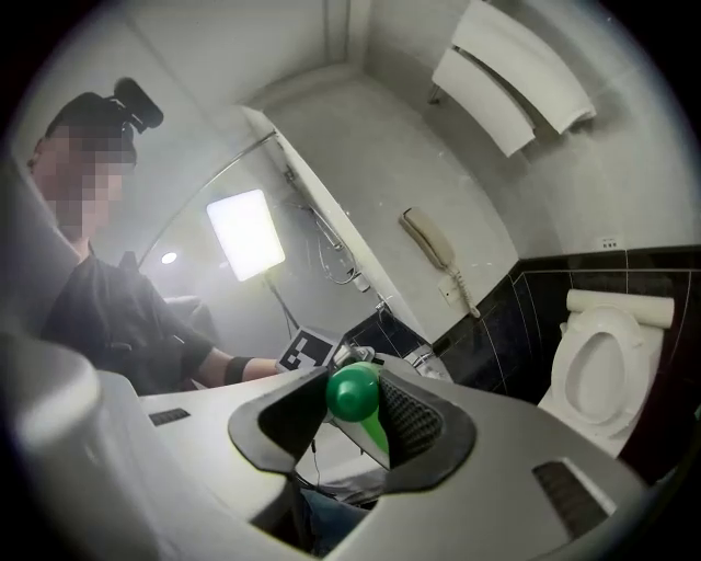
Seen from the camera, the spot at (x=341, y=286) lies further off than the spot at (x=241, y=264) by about 47 centimetres.
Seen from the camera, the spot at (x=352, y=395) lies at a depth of 7 centimetres.
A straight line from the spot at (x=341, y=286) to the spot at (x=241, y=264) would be 67 centimetres long.
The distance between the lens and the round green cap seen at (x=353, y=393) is 7 centimetres.
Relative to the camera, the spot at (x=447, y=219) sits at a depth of 53 centimetres.
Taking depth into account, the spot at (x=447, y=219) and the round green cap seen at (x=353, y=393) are 63 centimetres apart.
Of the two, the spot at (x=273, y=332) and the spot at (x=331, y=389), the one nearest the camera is the spot at (x=331, y=389).
